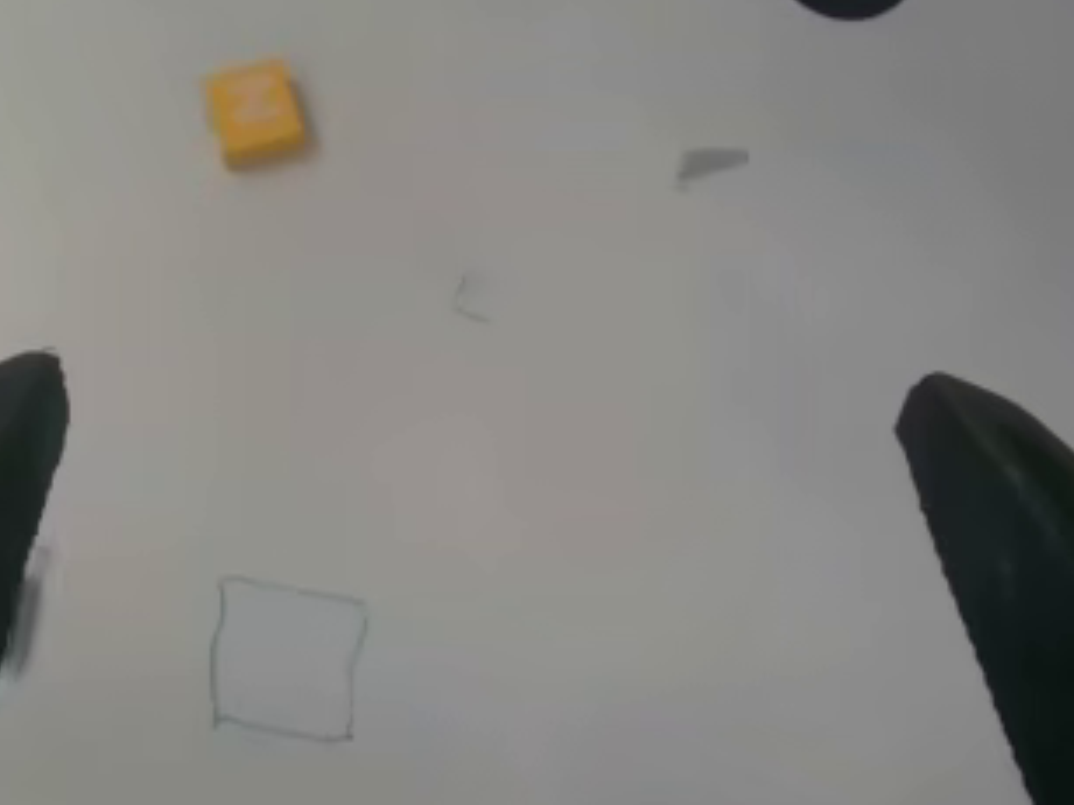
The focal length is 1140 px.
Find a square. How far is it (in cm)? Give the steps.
Location: (288, 631)
Opposite edges: (274, 734), (298, 589)
Apparent size = √((298 − 274)² + (734 − 589)²) = 147 px
Actual size ≈ 4.8 cm
Depth = focal length × actual size ÷ apparent size = 1140 × 4.8 ÷ 147 = 37.2 cm
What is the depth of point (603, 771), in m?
0.380
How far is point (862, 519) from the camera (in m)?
0.397
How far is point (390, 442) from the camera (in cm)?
39.4
